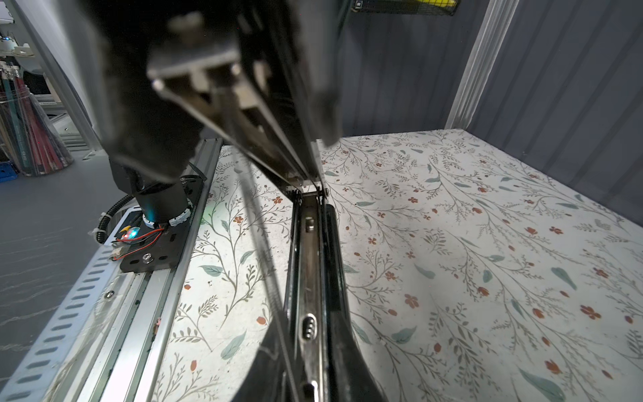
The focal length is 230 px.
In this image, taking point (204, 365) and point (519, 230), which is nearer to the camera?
point (204, 365)

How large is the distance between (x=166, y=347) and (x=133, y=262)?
130 millimetres

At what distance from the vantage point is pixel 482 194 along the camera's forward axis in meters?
0.429

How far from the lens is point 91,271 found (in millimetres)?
294

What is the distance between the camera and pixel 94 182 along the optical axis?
45.0 centimetres

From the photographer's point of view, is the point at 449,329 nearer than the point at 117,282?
Yes

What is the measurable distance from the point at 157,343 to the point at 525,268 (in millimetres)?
457

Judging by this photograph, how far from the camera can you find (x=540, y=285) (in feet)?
0.928

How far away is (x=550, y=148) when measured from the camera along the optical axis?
20.21 inches

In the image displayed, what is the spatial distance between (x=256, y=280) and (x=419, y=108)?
673 mm

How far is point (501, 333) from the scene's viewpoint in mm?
240

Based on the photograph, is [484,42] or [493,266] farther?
[484,42]

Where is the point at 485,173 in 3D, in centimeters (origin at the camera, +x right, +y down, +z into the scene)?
(38.3, -4.5, 48.9)

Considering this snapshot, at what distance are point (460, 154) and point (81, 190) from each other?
0.822 m

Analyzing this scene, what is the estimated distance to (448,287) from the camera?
280 mm

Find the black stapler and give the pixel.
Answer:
(310, 265)

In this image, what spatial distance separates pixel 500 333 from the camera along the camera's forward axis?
24.0 cm

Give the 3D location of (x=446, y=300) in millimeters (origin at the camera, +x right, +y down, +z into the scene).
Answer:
(162, 117, 267)
